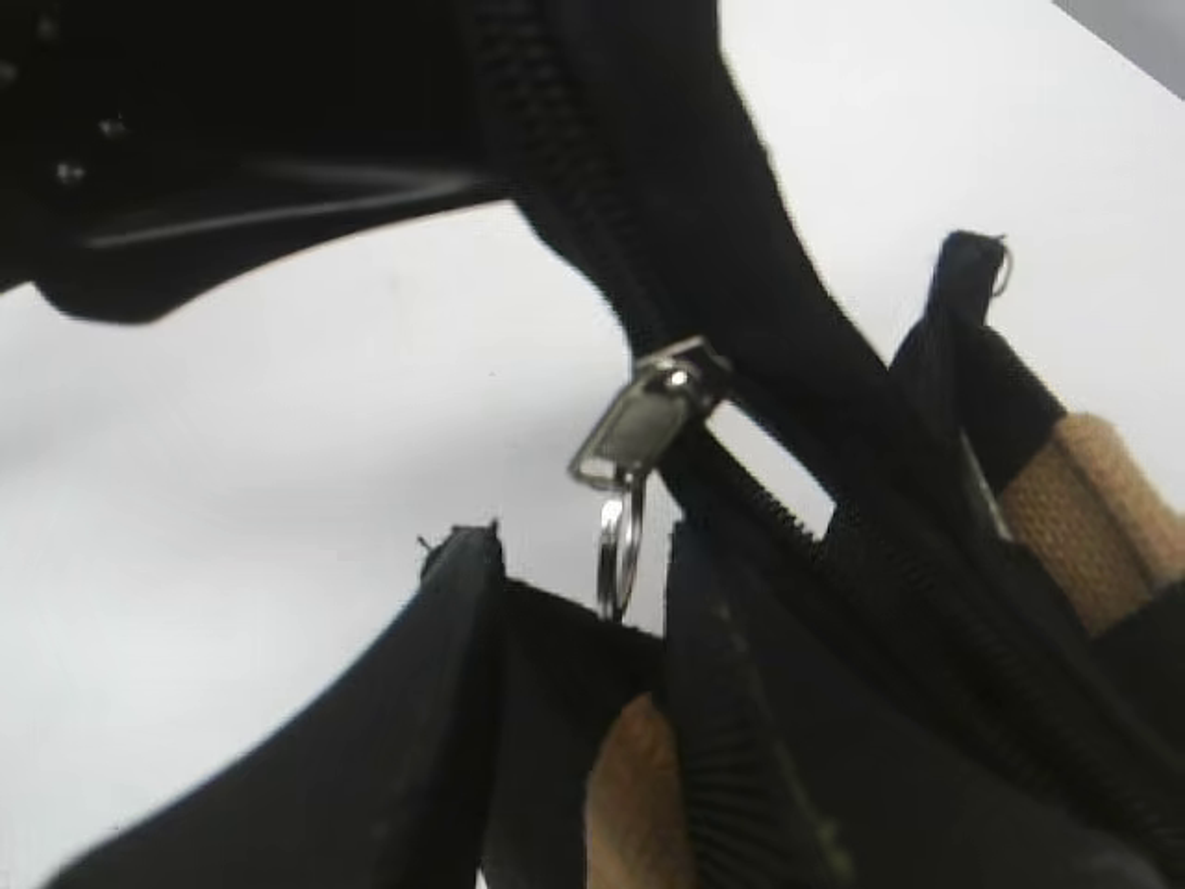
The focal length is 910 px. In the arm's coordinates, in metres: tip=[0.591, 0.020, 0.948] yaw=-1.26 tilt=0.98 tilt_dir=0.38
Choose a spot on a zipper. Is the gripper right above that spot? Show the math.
Zipper: at (578, 199)
Spot straight below the gripper: (590, 612)
Gap right in the picture ~ 0.005 m
Gap up in the picture ~ 0.021 m
Picture right, in the arm's axes = (cos(yaw), sin(yaw)) = (cos(-1.26), sin(-1.26)) = (0.306, -0.952)
Picture up, in the arm's axes = (-sin(yaw), cos(yaw)) = (0.952, 0.306)
Move = gap right * picture right + gap up * picture up = 0.005 * (0.306, -0.952) + 0.021 * (0.952, 0.306) = (0.022, 0.002) m
Target = tip + move = (0.591, 0.020) + (0.022, 0.002) = (0.613, 0.022) m
Distance to move = sqrt(0.022**2 + 0.002**2) = 0.022 m
Lined up (within 0.02 m)? 0.022 >= 0.02, so no
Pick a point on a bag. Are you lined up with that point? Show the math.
Bag: at (828, 676)
Spot straight below the gripper: (590, 612)
Gap right in the picture ~ 0.024 m
Gap up in the picture ~ -0.019 m
Picture right, in the arm's axes = (cos(yaw), sin(yaw)) = (cos(-1.26), sin(-1.26)) = (0.306, -0.952)
Picture up, in the arm's axes = (-sin(yaw), cos(yaw)) = (0.952, 0.306)
Move = gap right * picture right + gap up * picture up = 0.024 * (0.306, -0.952) + (-0.019) * (0.952, 0.306) = (-0.011, -0.029) m
Target = tip + move = (0.591, 0.020) + (-0.011, -0.029) = (0.580, -0.009) m
Distance to move = sqrt((-0.011)**2 + (-0.029)**2) = 0.031 m
Lined up (within 0.02 m)? 0.031 >= 0.02, so no
